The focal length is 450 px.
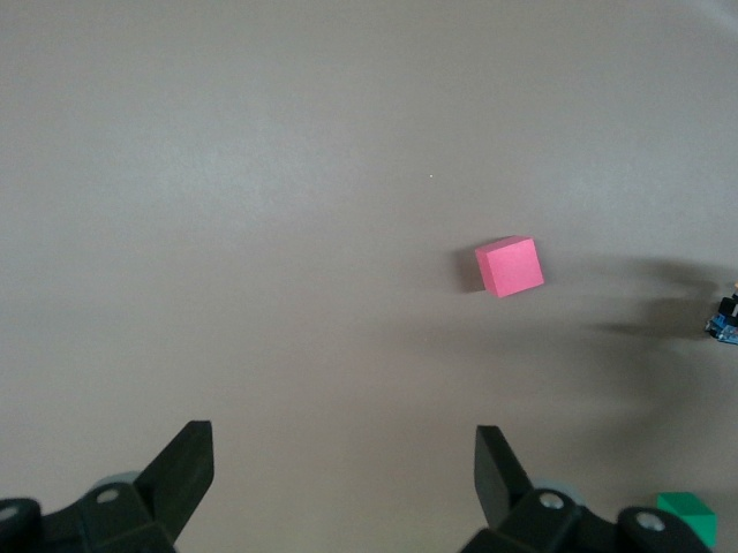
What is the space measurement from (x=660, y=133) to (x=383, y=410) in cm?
52.7

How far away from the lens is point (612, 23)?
561 mm

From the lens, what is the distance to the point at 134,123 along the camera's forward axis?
57.7 centimetres

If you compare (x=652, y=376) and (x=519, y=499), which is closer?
(x=519, y=499)

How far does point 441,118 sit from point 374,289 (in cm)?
24.2

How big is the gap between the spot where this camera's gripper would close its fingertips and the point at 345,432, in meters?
0.502

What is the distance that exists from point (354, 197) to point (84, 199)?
14.16 inches

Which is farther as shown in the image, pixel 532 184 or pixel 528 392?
pixel 528 392

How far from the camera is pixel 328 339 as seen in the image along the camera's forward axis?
62.1cm

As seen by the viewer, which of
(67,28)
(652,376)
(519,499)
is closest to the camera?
(519,499)

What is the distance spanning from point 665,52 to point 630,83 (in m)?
0.057

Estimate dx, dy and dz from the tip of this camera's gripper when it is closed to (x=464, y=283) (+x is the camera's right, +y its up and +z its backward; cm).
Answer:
(13.5, 5.9, -44.5)

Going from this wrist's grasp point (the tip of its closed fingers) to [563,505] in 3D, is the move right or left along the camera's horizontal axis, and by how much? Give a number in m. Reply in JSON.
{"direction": "right", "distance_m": 0.054}

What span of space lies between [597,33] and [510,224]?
0.857 ft

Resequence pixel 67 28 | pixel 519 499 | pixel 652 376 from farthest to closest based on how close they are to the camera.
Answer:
1. pixel 652 376
2. pixel 67 28
3. pixel 519 499

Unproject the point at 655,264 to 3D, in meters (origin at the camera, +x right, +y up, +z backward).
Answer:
(0.387, 0.023, -0.607)

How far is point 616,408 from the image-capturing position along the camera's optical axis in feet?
2.092

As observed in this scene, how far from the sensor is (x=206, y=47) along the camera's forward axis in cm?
56.4

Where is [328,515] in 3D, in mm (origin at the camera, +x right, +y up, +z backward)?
(-66, -348, -660)

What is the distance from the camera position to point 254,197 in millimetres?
592

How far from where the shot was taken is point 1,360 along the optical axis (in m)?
0.621

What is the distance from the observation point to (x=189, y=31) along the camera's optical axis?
560 millimetres

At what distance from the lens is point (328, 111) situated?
1.889 ft

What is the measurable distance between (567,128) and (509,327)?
0.903ft

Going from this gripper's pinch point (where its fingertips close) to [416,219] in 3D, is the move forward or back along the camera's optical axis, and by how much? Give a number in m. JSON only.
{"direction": "forward", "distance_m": 0.432}

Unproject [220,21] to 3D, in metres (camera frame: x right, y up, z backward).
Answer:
(-0.191, 0.328, -0.559)

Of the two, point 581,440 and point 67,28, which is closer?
point 67,28
